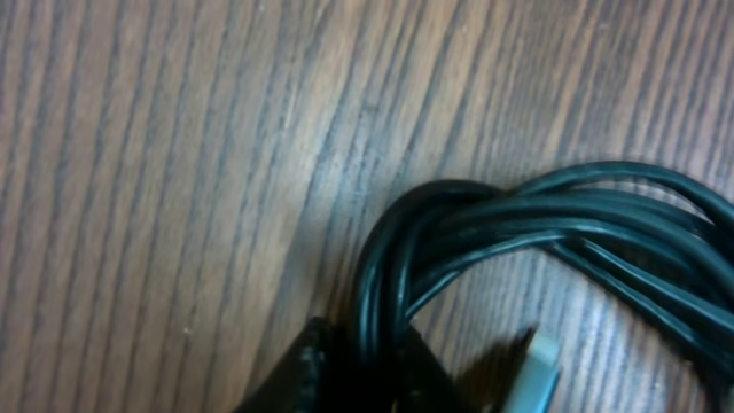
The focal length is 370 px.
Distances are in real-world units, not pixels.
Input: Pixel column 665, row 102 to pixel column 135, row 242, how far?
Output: 15 centimetres
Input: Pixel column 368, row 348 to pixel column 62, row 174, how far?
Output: 10 centimetres
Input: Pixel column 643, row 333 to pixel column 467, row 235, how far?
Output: 5 centimetres
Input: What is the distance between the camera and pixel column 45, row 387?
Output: 10 centimetres
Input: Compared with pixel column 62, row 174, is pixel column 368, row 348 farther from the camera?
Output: no
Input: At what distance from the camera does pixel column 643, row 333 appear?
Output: 10 centimetres
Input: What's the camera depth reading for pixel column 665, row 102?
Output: 10 centimetres
